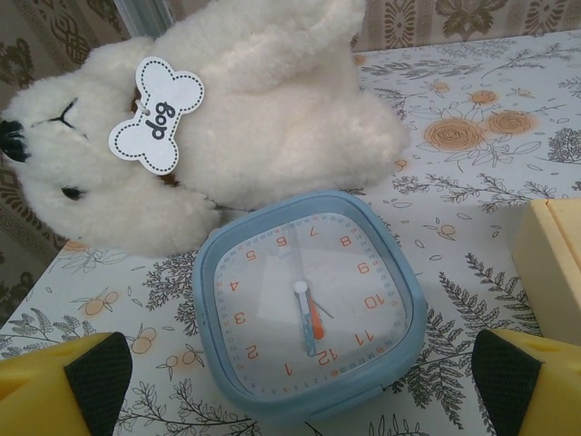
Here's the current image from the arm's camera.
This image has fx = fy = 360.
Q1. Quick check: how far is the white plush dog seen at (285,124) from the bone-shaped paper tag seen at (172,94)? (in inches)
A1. Roughly 2.3 inches.

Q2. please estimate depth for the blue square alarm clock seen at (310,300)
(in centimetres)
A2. 15.2 centimetres from the camera.

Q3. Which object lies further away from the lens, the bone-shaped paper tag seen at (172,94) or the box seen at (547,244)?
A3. The bone-shaped paper tag is the farther one.

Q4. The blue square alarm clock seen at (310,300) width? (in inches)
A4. Maybe 3.5 inches.

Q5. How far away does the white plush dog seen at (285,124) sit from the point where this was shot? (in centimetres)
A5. 18.6 centimetres from the camera.

